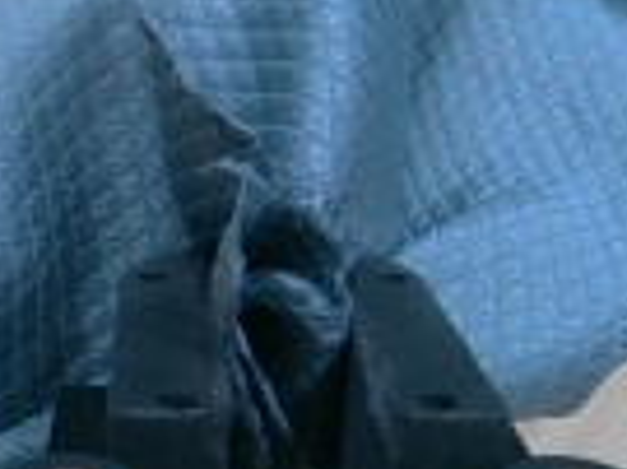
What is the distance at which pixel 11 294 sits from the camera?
0.354ft

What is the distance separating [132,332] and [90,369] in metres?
0.03

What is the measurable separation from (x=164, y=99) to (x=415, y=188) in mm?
31

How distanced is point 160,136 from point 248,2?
18mm

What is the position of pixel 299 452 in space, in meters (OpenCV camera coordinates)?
(-0.002, 0.020, 0.095)

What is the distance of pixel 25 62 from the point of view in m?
0.12

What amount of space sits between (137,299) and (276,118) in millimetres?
23

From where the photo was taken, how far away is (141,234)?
0.366ft

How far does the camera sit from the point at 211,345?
0.09 m

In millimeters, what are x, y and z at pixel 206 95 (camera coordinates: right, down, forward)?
(-11, -14, 103)

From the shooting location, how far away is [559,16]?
13.0 centimetres

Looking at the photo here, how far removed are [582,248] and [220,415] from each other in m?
0.05

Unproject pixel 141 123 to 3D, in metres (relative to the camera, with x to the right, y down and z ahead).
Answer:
(-0.019, -0.012, 0.111)

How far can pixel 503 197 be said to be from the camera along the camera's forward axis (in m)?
0.12

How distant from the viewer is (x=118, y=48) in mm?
112

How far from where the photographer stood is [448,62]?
0.415 feet

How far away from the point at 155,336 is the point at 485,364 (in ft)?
0.12

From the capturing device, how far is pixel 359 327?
0.09 m
